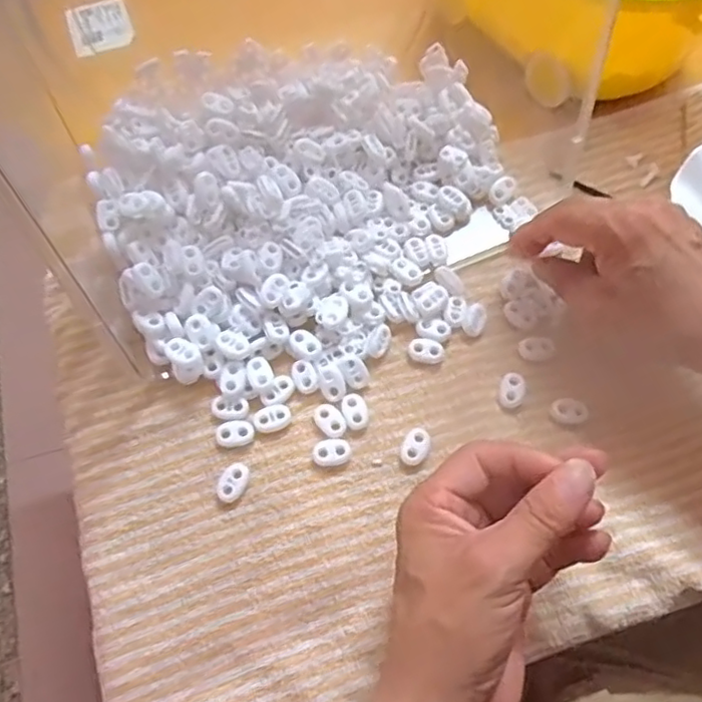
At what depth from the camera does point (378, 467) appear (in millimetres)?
367

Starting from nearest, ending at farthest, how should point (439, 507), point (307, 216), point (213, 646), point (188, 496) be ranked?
point (439, 507) → point (213, 646) → point (188, 496) → point (307, 216)

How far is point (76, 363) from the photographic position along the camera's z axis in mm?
396

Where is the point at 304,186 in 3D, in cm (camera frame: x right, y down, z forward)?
(-3.0, -10.8, 40.9)

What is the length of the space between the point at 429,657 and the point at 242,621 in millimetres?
126

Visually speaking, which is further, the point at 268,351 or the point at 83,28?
the point at 83,28

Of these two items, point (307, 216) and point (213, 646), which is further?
point (307, 216)

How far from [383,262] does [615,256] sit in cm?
14.2

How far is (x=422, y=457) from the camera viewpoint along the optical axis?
1.200ft

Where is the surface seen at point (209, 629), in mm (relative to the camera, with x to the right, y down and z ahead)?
(-75, 148, 333)

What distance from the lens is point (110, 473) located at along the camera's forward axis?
36.4 centimetres

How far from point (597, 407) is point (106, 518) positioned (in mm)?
297

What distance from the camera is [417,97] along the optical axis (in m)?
0.436

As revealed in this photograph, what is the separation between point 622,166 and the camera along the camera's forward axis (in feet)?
1.482

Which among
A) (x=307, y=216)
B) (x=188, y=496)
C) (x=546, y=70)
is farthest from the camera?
(x=546, y=70)

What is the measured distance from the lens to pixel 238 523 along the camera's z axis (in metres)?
0.356

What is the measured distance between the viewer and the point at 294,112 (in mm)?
418

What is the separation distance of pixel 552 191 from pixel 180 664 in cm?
37.3

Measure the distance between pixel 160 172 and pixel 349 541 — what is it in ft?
0.813

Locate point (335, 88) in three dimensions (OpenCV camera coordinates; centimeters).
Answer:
(-1.0, -17.4, 41.5)

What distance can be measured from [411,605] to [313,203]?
252 mm

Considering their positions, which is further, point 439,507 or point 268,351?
point 268,351

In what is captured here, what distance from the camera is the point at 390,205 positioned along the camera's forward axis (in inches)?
16.71
